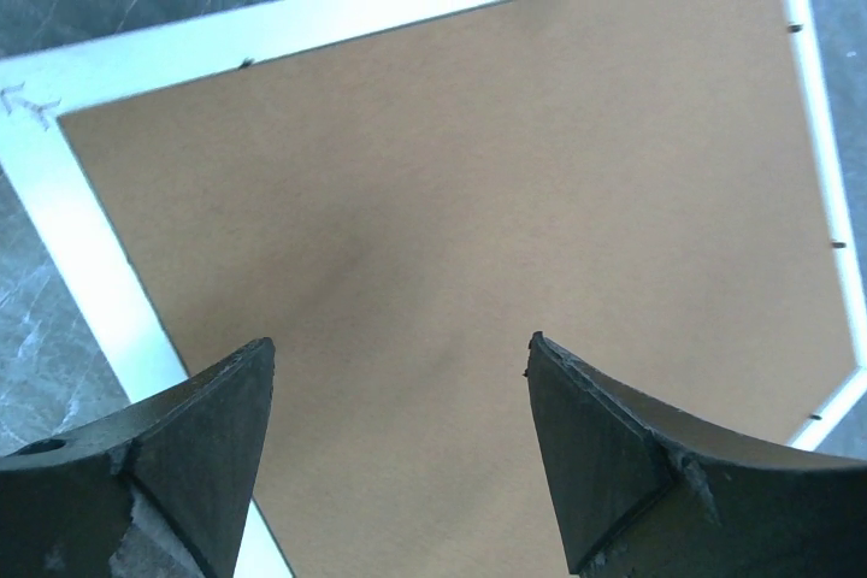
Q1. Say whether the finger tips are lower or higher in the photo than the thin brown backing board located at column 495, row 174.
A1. lower

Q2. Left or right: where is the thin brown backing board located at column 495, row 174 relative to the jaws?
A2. right

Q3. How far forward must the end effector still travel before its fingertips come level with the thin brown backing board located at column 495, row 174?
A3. about 98 millimetres

